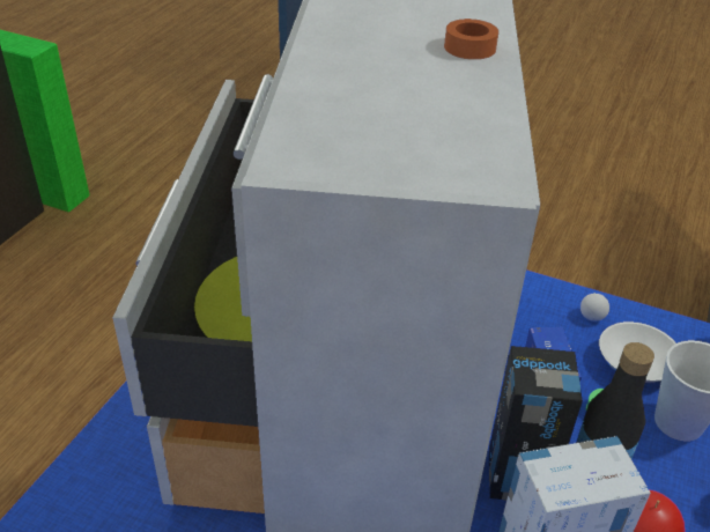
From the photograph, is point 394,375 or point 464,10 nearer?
point 394,375

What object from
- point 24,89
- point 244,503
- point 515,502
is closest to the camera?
point 515,502

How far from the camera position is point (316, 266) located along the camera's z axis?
0.634 metres

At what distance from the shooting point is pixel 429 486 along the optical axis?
801 mm

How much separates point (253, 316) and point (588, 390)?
56.3 centimetres

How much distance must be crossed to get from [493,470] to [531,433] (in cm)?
9.7

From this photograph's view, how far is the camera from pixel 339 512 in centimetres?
84.5

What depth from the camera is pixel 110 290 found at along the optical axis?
252.9 cm

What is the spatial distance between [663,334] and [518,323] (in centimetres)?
19.5

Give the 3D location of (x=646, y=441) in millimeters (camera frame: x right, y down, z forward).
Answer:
(361, 217, 1000)

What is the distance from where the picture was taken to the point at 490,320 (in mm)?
653

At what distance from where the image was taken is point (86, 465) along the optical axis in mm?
948

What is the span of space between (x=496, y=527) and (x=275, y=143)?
517 mm

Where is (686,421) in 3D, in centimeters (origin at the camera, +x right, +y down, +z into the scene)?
(39.9, 18.7, 97.4)

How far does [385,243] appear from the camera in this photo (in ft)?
2.010

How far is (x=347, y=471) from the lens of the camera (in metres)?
0.798

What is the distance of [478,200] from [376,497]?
37.4 centimetres

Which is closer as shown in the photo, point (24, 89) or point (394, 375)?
point (394, 375)

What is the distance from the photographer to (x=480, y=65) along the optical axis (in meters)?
0.756

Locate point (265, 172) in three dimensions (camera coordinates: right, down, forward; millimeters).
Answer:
(-67, -70, 606)

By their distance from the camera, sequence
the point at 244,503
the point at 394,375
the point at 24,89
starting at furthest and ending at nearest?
the point at 24,89 → the point at 244,503 → the point at 394,375

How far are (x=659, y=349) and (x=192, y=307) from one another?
24.99 inches
